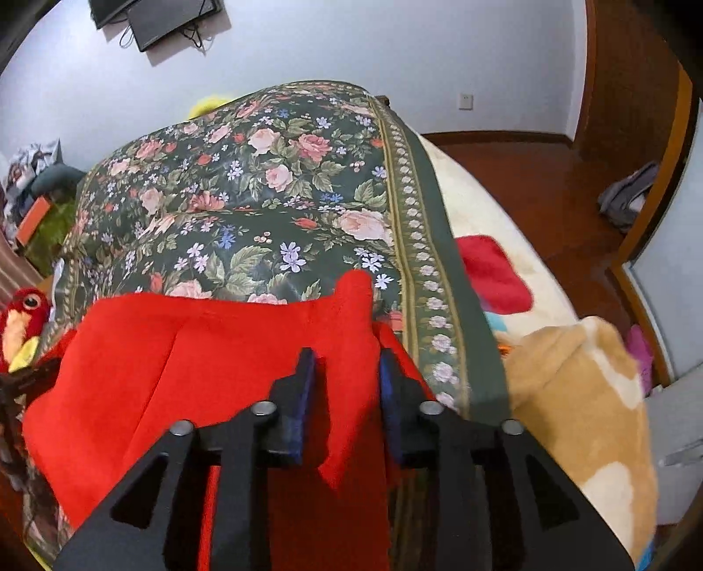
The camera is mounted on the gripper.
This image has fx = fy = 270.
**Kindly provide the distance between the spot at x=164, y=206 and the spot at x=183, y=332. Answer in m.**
0.307

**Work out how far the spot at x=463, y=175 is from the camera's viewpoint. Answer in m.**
0.313

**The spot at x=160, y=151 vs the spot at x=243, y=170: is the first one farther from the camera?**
Yes.

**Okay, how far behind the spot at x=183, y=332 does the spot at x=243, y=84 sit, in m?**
0.751

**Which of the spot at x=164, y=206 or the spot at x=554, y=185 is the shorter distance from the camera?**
spot at x=164, y=206

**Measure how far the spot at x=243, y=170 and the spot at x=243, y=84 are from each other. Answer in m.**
1.018

